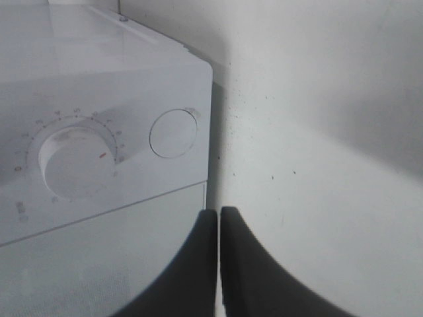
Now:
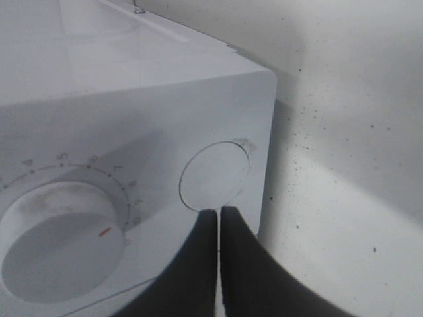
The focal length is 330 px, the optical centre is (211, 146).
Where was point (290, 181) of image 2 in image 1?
[228, 141]
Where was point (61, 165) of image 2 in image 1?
[76, 116]
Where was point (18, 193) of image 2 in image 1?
[51, 131]
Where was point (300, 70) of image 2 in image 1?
[230, 64]
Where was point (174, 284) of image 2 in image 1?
on the gripper
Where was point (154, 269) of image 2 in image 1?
[134, 195]
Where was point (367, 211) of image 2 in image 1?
[266, 150]
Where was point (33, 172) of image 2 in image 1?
[60, 119]
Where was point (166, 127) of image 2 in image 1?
[140, 97]
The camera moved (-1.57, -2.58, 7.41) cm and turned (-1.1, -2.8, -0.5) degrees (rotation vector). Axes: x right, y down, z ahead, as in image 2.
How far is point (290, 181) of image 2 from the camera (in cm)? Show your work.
In image 1: (228, 141)
Lens distortion: small
Without the rotation = (228, 141) rotated by (1.1, 2.8, 0.5) degrees = (244, 135)
Disparity in x = 244 - 290 = -46 px
Pixels from centre = 244 - 211 = 33 px
Depth = (focal length × move right - pixels from centre × move ahead) / disparity = (330 × (-1.57) - 33 × 7.41) / (-46) = (-518.1 - 244.53) / (-46) = -762.63 / (-46) = 16.6 cm
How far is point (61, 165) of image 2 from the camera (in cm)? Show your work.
In image 1: (76, 116)
Lens distortion: small
Without the rotation = (76, 116) rotated by (1.1, 2.8, 0.5) degrees = (95, 109)
Disparity in y = 109 - 165 = -56 px
Pixels from centre = 109 - 146 = -37 px
Depth = (focal length × move down - pixels from centre × move ahead) / disparity = (330 × (-2.58) - (-37) × 7.41) / (-56) = (-851.4 - (-274.17)) / (-56) = -577.23 / (-56) = 10.3 cm
